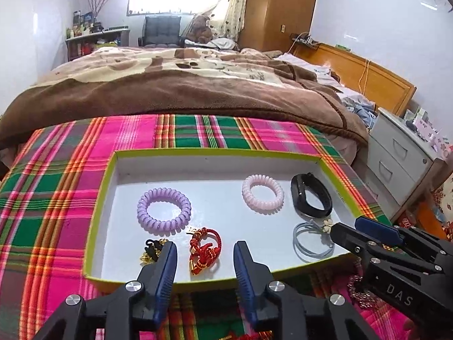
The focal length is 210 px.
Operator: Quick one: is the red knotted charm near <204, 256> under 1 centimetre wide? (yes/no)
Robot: no
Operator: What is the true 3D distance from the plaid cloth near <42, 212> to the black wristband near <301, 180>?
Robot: 31.3 centimetres
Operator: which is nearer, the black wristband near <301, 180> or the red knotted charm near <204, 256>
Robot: the red knotted charm
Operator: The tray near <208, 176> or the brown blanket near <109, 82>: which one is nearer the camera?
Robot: the tray
